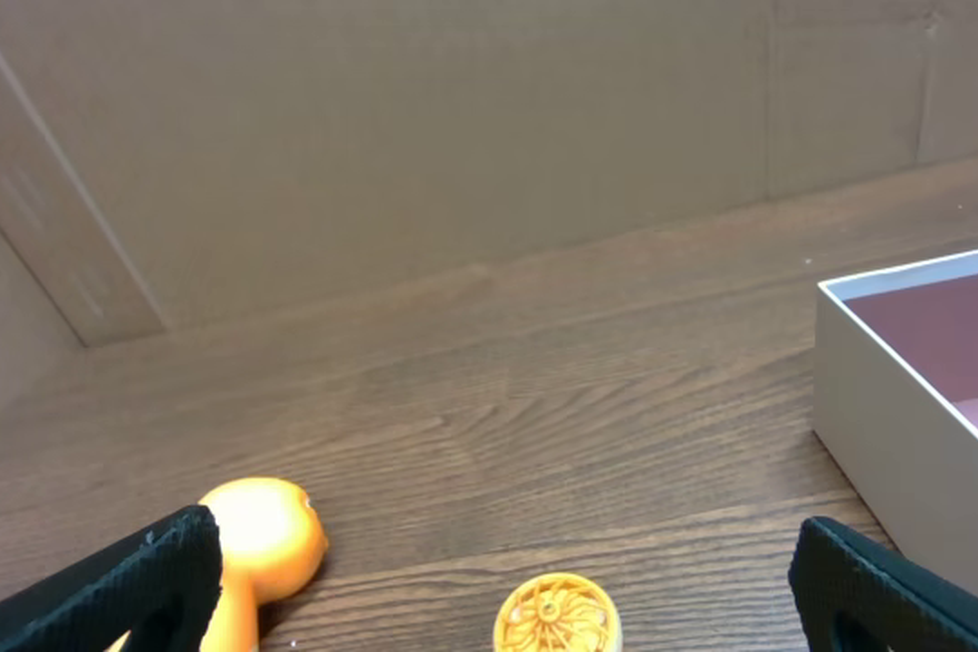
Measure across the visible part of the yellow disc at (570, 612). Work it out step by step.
True size: about 4.8 cm
Edges: (498, 612), (616, 612)
Size in pixels = 616 - 498 = 118 px
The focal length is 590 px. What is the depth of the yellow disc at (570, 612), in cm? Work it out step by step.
Depth = focal length * true size / size in pixels = 590 * 4.8 / 118 = 24.0 cm
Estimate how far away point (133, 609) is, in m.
0.07
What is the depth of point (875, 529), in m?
0.26
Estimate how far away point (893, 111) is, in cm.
54.9
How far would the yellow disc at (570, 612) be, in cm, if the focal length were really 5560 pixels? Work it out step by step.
Depth = focal length * true size / size in pixels = 5560 * 4.8 / 118 = 226.2 cm
